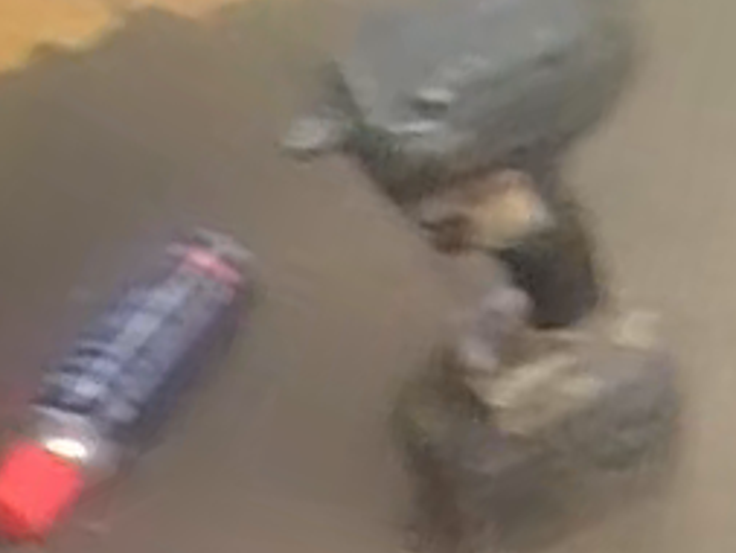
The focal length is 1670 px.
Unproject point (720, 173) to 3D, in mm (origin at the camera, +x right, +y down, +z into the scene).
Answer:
(205, -60, 966)

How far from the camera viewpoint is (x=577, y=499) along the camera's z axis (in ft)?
2.46

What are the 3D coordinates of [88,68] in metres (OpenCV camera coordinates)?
(-0.217, -0.162, 1.322)

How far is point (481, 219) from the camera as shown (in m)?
0.67

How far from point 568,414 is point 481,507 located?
61 mm

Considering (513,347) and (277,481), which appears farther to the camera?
(277,481)

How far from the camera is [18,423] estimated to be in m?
0.82

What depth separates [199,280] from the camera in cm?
88.5

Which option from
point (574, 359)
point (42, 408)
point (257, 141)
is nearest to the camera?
point (574, 359)

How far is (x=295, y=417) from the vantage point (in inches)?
33.32

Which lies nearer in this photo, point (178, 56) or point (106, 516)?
point (106, 516)

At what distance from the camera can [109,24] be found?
1304mm

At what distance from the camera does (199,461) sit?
2.730 ft

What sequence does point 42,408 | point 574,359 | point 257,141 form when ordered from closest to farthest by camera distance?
point 574,359 < point 42,408 < point 257,141

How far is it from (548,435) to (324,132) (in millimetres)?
177

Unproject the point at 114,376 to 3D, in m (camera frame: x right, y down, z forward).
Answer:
(-0.127, 0.051, 0.849)

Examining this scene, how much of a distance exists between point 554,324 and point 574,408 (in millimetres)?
39

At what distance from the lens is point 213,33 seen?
3.947 ft

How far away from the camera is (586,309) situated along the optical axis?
72.2cm

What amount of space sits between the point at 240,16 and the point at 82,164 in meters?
0.26

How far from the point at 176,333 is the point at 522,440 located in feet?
0.72

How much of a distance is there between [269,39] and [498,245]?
493 millimetres

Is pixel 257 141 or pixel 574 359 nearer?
pixel 574 359
